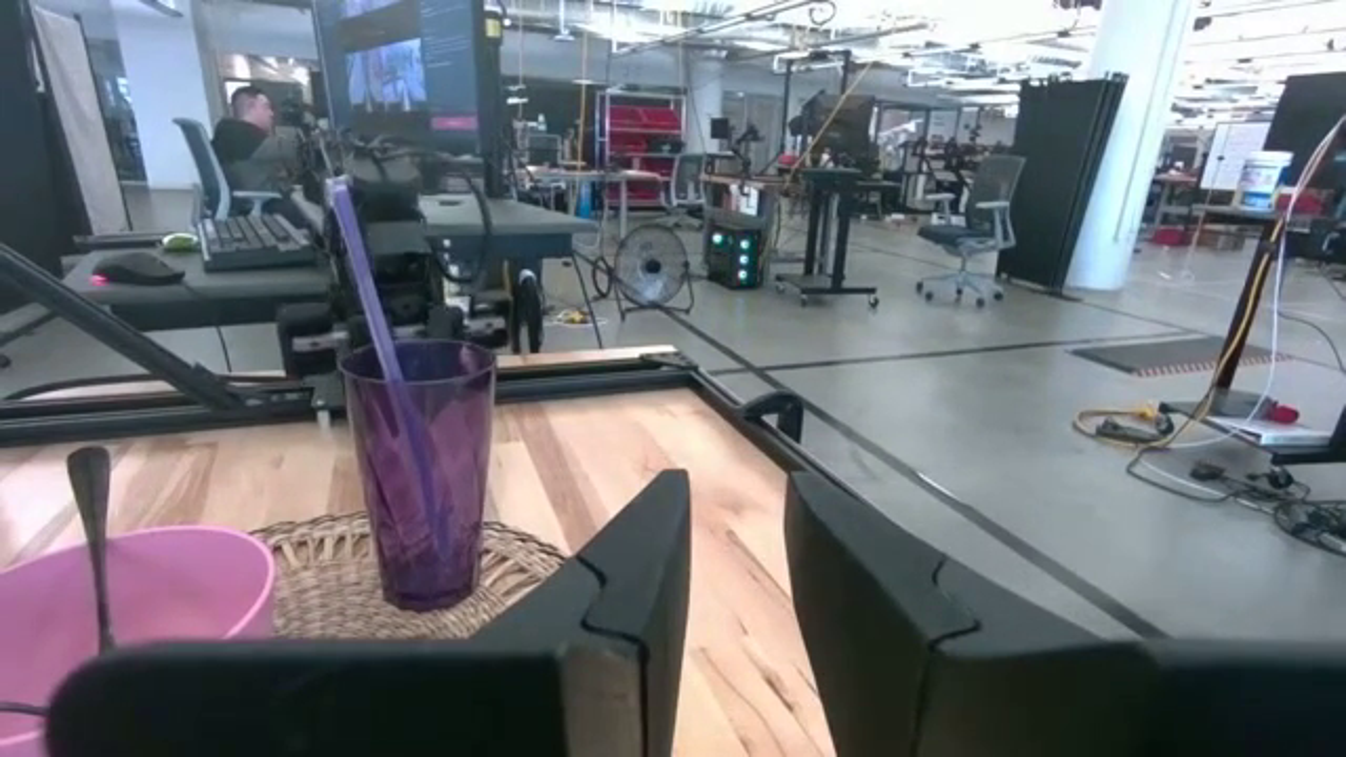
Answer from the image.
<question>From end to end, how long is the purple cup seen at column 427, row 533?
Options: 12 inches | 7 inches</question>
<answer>7 inches</answer>
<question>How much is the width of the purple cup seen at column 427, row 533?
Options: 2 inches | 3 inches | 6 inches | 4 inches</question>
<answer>3 inches</answer>
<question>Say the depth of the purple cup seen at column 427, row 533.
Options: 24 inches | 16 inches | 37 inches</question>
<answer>16 inches</answer>
